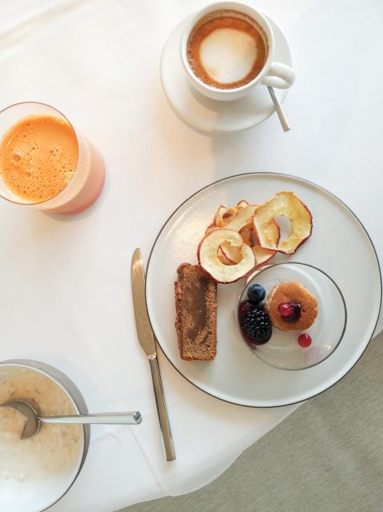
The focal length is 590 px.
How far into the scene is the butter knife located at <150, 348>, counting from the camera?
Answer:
60.9 centimetres
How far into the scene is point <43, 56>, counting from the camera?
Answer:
63.5 centimetres
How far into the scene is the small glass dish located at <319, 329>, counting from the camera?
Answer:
57.6 centimetres
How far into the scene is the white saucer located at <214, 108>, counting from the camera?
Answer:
59.7 centimetres
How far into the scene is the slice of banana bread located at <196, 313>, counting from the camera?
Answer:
59.6 centimetres
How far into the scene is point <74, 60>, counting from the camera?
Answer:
63.5 centimetres
